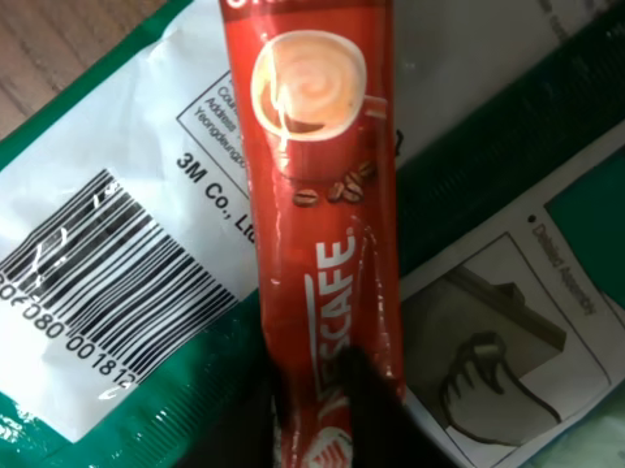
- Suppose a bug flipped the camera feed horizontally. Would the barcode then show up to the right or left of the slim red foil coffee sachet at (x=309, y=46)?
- right
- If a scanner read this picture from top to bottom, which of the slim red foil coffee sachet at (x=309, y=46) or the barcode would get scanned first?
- the slim red foil coffee sachet
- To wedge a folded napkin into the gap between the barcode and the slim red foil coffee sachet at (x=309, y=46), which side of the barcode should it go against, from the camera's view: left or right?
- right
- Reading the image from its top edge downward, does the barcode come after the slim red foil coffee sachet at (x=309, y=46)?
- yes
